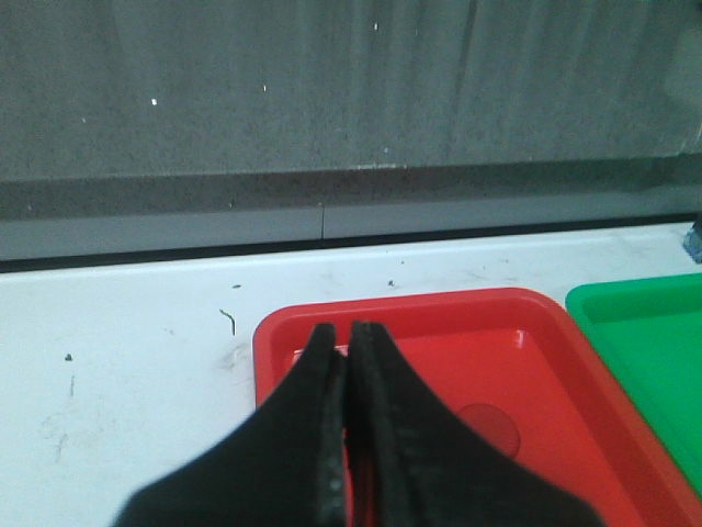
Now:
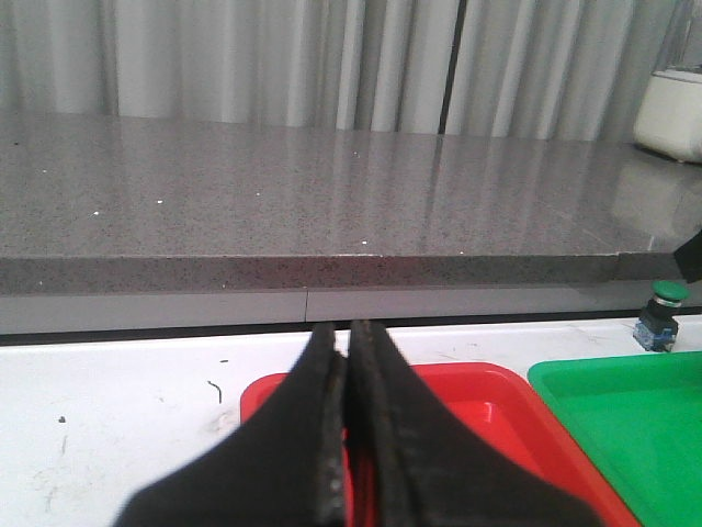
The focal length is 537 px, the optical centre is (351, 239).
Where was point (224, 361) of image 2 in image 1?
[236, 287]
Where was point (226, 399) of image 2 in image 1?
[240, 330]
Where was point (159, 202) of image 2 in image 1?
[154, 103]
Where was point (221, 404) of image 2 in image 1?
[234, 336]
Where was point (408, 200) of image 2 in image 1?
[436, 89]
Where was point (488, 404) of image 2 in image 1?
[520, 332]
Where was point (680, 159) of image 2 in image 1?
out of view
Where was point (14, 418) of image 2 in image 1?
[19, 357]
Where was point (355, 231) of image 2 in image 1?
[376, 134]
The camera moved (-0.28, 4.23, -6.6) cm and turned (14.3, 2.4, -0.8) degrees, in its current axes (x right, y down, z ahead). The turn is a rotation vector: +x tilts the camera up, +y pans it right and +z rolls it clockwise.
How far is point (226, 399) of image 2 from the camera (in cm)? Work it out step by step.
Match in image 1: (240, 330)
Lens distortion: small
Corrected for the turn = (240, 330) rotated by (-14.3, -2.4, 0.8) degrees = (204, 477)
Parallax in y = 477 - 399 = 78 px
Pixels from centre = 477 - 239 = 238 px
Depth = (focal length * move down - pixels from centre * move ahead) / parallax = (537 * 4.23 - 238 * (-6.6)) / 78 = (2271.51 - (-1570.8)) / 78 = 3842.31 / 78 = 49.3 cm
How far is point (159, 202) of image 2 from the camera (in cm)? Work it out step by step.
Match in image 1: (154, 103)
Lens distortion: small
Corrected for the turn = (154, 103) rotated by (-14.3, -2.4, 0.8) degrees = (136, 236)
Parallax in y = 236 - 202 = 34 px
Pixels from centre = 236 - 239 = -3 px
Depth = (focal length * move down - pixels from centre * move ahead) / parallax = (537 * 4.23 - (-3) * (-6.6)) / 34 = (2271.51 - 19.8) / 34 = 2251.71 / 34 = 66.2 cm
